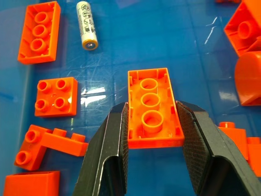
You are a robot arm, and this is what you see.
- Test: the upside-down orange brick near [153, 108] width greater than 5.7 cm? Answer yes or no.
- No
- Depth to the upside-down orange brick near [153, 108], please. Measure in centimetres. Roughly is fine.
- Looks like 10 cm.
